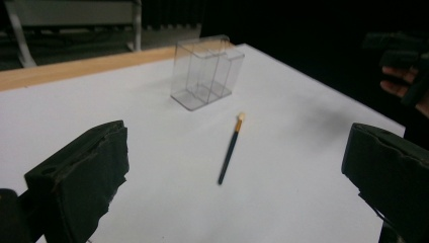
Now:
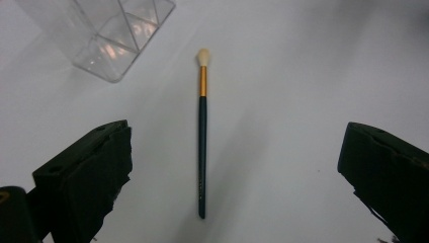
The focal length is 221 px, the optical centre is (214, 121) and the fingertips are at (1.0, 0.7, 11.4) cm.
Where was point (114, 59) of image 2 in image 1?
[193, 101]
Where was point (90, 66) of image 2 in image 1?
[179, 99]
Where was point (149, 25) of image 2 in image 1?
[214, 95]
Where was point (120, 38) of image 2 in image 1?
[199, 95]
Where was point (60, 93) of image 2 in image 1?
[157, 106]
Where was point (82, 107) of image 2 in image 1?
[166, 115]
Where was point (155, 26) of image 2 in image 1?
[218, 97]
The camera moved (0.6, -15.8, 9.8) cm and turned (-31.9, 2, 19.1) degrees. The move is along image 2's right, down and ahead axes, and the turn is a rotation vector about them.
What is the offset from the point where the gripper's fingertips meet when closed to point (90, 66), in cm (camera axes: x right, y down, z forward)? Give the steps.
In image 1: (179, 99)
Lens distortion: small
Without the rotation = (179, 99) rotated by (31.9, -2, -19.1) degrees = (131, -27)
Parallax in y = -27 - 66 = -93 px
Pixels from centre = -27 - 121 = -148 px
Depth = (focal length * move down - pixels from centre * move ahead) / parallax = (221 * (-15.8) - (-148) * 9.8) / (-93) = (-3491.8 - (-1450.4)) / (-93) = -2041.4 / (-93) = 22.0 cm
Right of the camera ~ -12.5 cm
Down from the camera ~ -5.6 cm
From the fingertips = (right, down, depth) - fingertips = (-12.5, -5.6, 22.0) - (1.0, 0.7, 11.4) = (-13.5, -6.3, 10.6) cm
Between the fingers? no
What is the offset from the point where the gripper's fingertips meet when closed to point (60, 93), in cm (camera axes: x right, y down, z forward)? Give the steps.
In image 1: (157, 106)
Lens distortion: small
Without the rotation = (157, 106) rotated by (31.9, -2, -19.1) degrees = (111, -8)
Parallax in y = -8 - 93 = -101 px
Pixels from centre = -8 - 121 = -129 px
Depth = (focal length * move down - pixels from centre * move ahead) / parallax = (221 * (-15.8) - (-129) * 9.8) / (-101) = (-3491.8 - (-1264.2)) / (-101) = -2227.6 / (-101) = 22.1 cm
Right of the camera ~ -15.7 cm
Down from the camera ~ -2.8 cm
From the fingertips = (right, down, depth) - fingertips = (-15.7, -2.8, 22.1) - (1.0, 0.7, 11.4) = (-16.7, -3.5, 10.7) cm
Between the fingers? no
